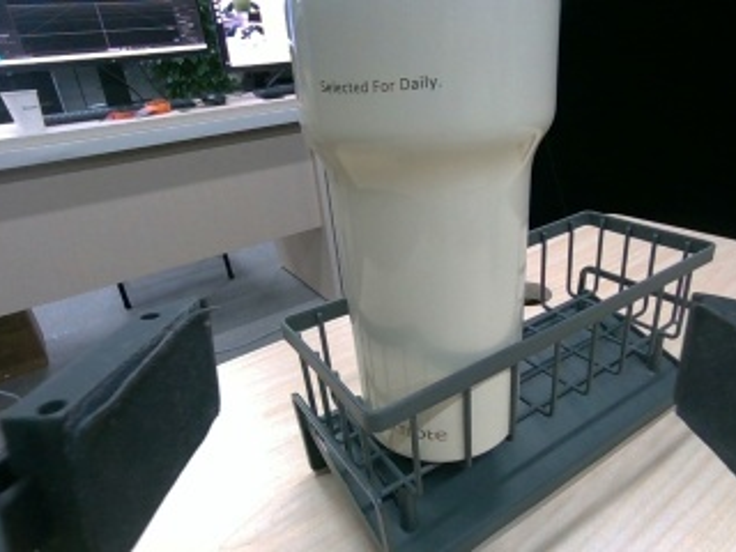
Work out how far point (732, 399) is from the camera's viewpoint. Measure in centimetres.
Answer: ~7.4 centimetres.
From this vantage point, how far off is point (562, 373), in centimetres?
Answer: ~29.7 centimetres.
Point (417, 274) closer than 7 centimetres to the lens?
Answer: No.
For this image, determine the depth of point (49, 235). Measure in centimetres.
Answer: ~131.2 centimetres.
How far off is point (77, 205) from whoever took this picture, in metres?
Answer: ~1.321 metres.
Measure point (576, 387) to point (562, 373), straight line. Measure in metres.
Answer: ~0.040 metres.
